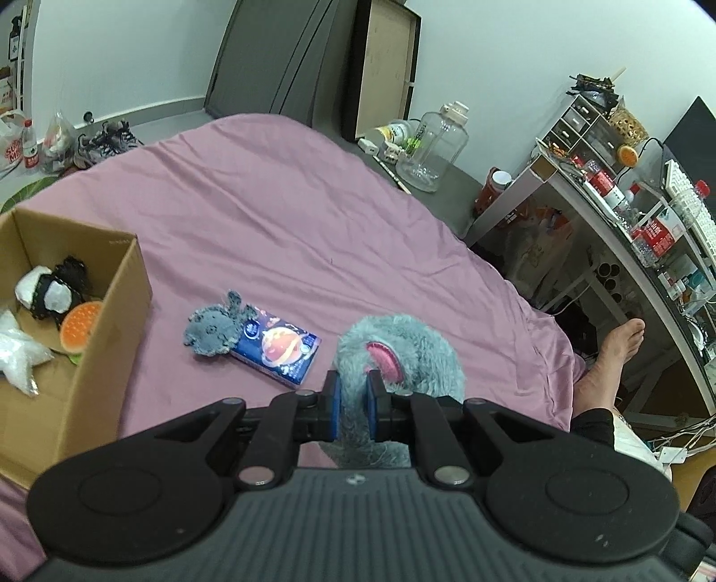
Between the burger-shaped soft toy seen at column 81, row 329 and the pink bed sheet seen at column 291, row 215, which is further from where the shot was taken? pink bed sheet
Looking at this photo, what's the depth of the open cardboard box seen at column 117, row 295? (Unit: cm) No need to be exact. 19
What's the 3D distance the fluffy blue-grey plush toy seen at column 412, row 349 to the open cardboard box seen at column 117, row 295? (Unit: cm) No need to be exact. 20
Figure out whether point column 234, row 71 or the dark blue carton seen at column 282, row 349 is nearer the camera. dark blue carton seen at column 282, row 349
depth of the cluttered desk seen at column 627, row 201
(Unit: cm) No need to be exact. 55
